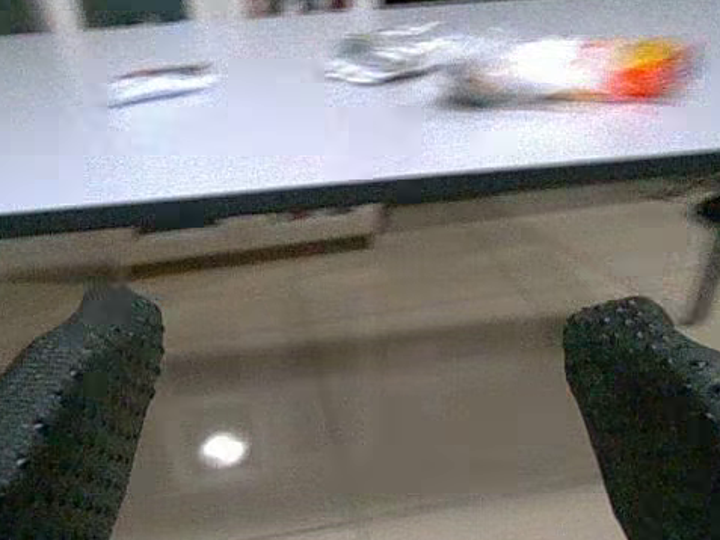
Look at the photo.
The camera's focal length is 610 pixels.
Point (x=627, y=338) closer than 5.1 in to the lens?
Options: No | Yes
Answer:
Yes
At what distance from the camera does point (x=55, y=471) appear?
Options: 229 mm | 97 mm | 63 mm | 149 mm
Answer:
63 mm
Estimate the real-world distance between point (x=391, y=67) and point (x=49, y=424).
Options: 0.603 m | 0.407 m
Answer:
0.603 m
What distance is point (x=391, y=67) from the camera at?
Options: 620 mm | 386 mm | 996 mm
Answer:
620 mm
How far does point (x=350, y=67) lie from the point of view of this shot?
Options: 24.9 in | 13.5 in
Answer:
24.9 in
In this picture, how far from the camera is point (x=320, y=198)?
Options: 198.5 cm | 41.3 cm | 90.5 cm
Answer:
41.3 cm
